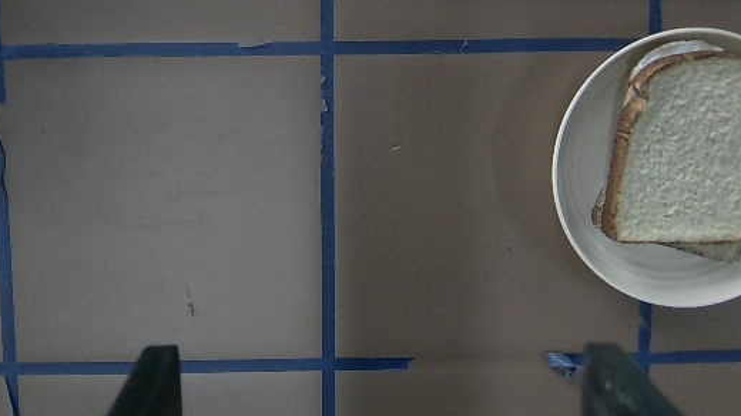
Operator: Would the plate at pixel (660, 275) be too far away for the gripper fingertips to reach if they can move at most 90 centimetres in a straight line? Reply YES or NO.
Robot: NO
Operator: In camera-relative terms, what left/right, up/down and forward/back movement carries the bread at pixel (696, 133) to the position of the plate at pixel (660, 275)? Answer in cm.
Robot: left 0.2 centimetres, down 10.5 centimetres, forward 4.3 centimetres
